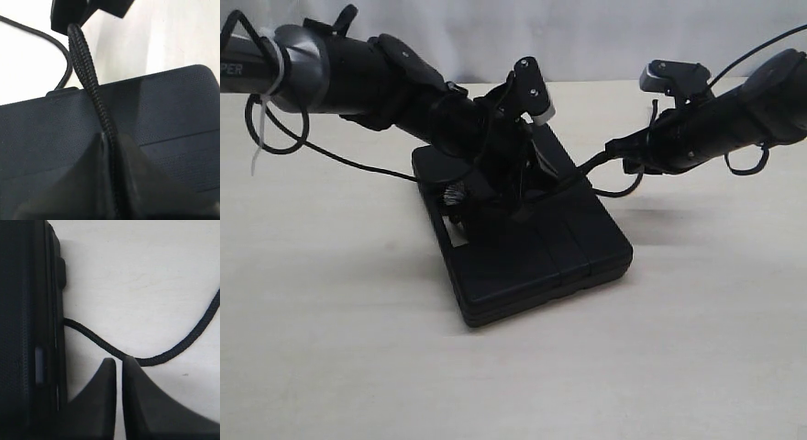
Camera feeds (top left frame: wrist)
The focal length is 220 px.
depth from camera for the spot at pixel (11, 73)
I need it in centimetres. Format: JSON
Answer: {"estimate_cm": 28.1}
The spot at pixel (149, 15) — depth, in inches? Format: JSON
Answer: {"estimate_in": 11.5}
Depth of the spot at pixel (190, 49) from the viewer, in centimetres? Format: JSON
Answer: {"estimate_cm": 26.6}
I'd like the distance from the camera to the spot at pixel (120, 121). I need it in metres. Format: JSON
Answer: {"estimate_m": 0.177}
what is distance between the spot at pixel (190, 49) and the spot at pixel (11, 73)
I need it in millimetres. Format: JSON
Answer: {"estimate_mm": 220}
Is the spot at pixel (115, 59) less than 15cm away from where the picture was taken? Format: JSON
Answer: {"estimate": false}
